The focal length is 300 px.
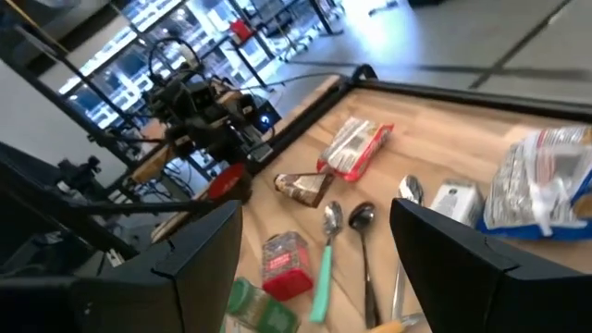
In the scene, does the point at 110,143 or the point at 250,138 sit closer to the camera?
the point at 250,138

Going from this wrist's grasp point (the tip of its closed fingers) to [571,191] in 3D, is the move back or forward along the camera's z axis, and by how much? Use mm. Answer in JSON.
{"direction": "forward", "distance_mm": 164}

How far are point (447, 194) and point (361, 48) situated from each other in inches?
144.70

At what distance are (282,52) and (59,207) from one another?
454.2 cm

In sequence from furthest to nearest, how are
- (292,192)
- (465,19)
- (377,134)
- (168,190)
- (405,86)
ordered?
(465,19)
(168,190)
(405,86)
(292,192)
(377,134)

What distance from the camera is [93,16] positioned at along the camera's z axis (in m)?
3.882

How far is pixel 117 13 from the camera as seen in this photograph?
13.014 ft

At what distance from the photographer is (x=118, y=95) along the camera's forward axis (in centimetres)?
416.1

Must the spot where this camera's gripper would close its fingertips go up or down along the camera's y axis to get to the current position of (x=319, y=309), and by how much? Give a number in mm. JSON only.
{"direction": "down", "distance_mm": 166}

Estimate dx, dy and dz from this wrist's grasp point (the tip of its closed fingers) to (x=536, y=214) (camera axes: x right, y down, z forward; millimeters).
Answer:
(218, 28, 174)

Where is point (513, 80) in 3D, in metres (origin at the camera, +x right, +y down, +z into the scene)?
(1.279, -0.493, 1.746)

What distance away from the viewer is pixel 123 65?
4.105m

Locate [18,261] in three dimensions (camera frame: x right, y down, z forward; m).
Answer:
(-0.679, 0.237, 0.736)

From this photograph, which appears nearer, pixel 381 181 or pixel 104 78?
pixel 381 181

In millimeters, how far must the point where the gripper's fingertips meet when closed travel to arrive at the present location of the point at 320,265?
364

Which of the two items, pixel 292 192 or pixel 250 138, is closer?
pixel 292 192

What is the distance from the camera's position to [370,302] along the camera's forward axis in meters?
0.358

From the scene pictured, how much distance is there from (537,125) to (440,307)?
1.427 ft

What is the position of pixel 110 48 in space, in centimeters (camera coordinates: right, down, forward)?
(-247.7, -156.6, 401.2)

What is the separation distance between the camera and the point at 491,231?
32.4 cm

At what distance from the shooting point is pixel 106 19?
3.940 meters

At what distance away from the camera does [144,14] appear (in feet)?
13.344

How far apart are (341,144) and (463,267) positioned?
500 mm

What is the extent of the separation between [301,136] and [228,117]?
254mm

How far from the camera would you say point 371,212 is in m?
0.454

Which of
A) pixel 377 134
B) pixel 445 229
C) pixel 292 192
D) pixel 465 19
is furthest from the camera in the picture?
pixel 465 19

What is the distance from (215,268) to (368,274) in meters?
0.346
